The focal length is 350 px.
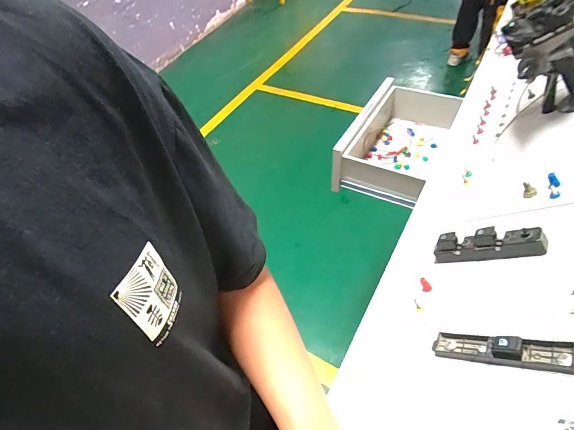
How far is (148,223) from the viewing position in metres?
0.24

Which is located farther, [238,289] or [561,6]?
[561,6]

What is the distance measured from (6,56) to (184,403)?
0.24 m

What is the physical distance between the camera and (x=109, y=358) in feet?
0.64

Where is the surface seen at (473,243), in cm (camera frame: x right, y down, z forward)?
(25.7, 4.1, 48.4)

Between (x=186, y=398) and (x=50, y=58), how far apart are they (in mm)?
240

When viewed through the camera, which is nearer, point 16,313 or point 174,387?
point 16,313

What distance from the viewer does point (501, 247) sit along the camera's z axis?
1.517ft

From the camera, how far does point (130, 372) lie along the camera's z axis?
20.6 centimetres

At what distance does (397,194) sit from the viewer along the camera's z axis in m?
0.89

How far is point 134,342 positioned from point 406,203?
0.79 metres

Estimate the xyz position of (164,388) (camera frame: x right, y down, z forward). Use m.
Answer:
(-0.085, 0.121, 0.236)

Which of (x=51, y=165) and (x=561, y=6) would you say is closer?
(x=51, y=165)

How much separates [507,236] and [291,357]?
319 millimetres

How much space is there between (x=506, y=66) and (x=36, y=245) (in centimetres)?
119.2

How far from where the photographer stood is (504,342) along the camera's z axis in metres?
0.36

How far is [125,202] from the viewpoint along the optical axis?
0.22 meters

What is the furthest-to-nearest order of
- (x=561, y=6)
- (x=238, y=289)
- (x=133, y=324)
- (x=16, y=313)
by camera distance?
1. (x=561, y=6)
2. (x=238, y=289)
3. (x=133, y=324)
4. (x=16, y=313)

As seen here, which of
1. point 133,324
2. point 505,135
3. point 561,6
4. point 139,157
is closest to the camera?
point 133,324

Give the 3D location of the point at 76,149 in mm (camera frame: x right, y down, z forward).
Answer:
(-120, -37, 198)

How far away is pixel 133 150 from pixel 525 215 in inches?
20.80

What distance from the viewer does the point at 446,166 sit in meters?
1.02

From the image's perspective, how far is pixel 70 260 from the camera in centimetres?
18.1
